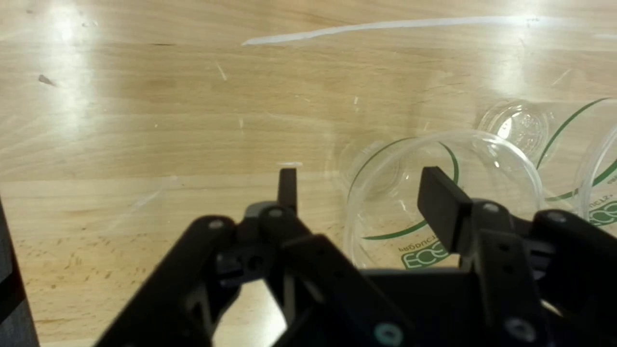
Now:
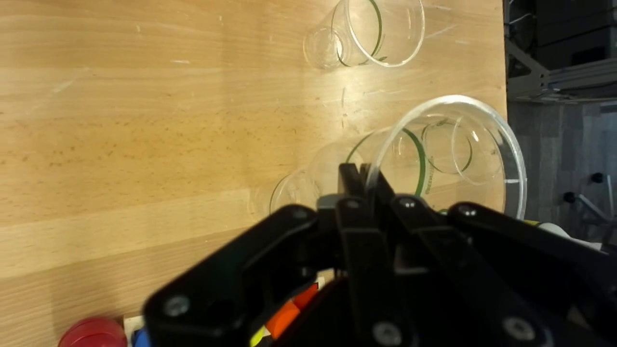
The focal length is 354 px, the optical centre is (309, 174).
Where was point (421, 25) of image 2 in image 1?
out of view
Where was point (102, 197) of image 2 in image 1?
hidden
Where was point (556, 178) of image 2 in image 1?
out of view
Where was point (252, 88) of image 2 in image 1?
[386, 200]
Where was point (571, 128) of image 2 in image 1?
out of view
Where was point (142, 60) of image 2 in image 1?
[242, 165]
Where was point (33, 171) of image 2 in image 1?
[116, 290]
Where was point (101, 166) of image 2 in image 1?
hidden
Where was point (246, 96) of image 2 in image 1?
[375, 211]
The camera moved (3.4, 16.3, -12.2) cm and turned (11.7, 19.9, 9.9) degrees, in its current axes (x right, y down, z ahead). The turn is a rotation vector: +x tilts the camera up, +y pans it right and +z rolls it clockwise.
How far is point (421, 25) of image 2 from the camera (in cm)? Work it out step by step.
Same point in image 1: out of view, so can't triangulate
Depth by eye: about 48.2 cm
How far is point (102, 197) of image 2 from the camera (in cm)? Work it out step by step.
Same point in image 1: hidden, so can't triangulate
Depth by eye: about 32.0 cm
